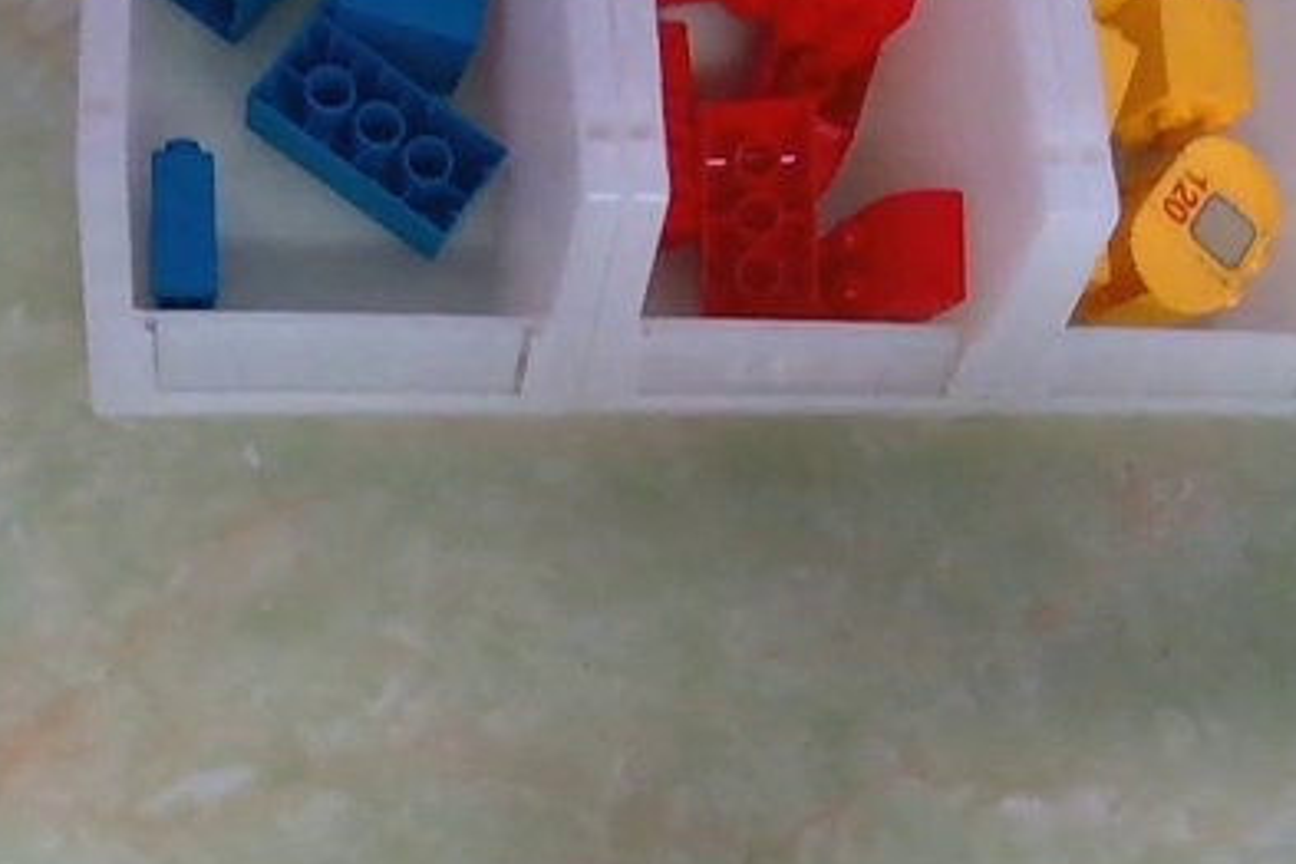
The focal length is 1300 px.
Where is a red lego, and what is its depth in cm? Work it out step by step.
Position in the image: (898, 255)
Edges: (819, 255), (964, 255)
Size in pixels = 964 − 819 = 145 px
Actual size ≈ 4.1 cm
Distance = focal length × actual size / size in pixels = 1300 × 4.1 / 145 = 36.8 cm
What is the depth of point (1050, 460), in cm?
40.0
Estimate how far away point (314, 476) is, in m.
0.349
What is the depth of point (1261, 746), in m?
0.396
